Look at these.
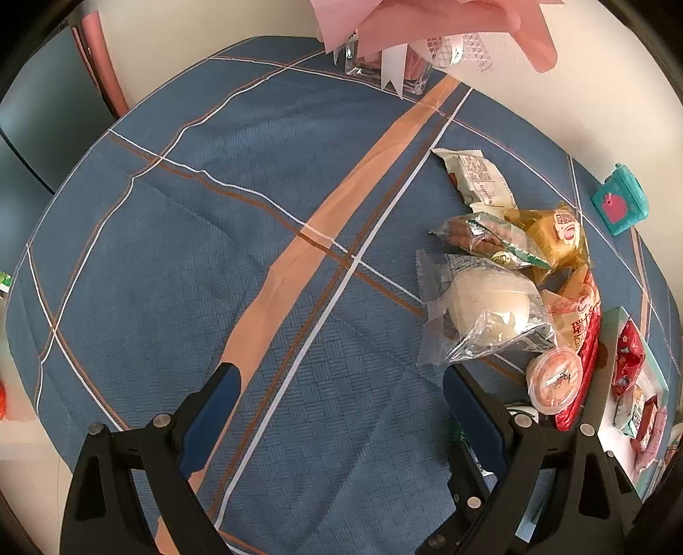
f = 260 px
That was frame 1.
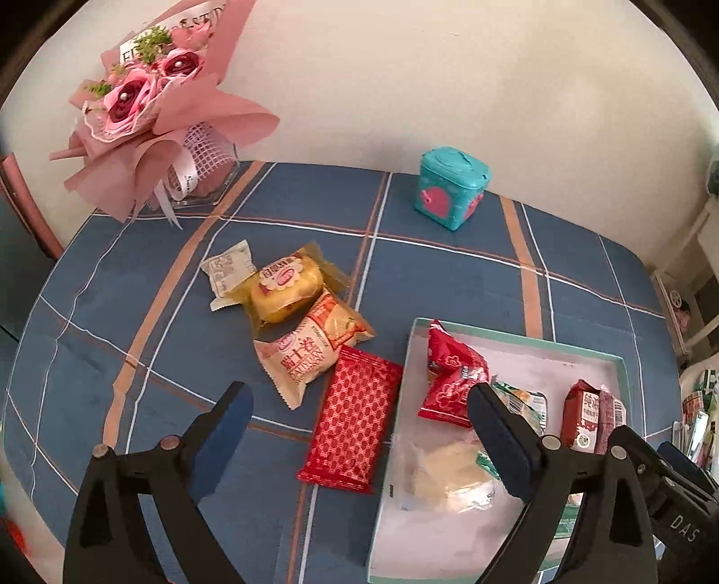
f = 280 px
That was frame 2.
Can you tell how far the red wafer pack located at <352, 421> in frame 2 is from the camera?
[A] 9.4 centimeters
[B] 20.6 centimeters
[B] 20.6 centimeters
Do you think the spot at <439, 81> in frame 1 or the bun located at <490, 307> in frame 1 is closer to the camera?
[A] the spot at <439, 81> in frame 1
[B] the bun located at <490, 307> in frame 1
[B] the bun located at <490, 307> in frame 1
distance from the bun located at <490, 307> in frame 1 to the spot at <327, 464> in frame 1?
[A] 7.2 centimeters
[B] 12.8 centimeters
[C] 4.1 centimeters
[B] 12.8 centimeters
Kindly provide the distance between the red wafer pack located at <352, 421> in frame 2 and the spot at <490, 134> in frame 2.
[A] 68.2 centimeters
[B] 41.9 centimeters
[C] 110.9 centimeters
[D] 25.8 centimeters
[B] 41.9 centimeters
